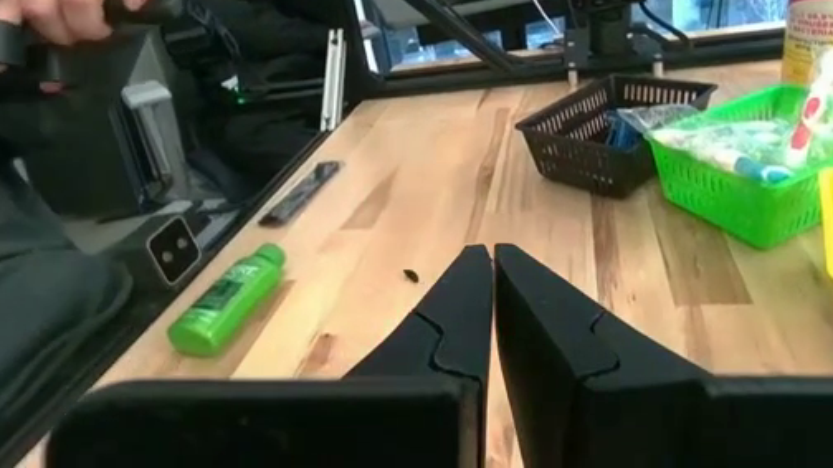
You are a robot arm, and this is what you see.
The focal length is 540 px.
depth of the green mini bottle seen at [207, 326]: 34.3 centimeters
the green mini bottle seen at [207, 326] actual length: 9.8 centimeters
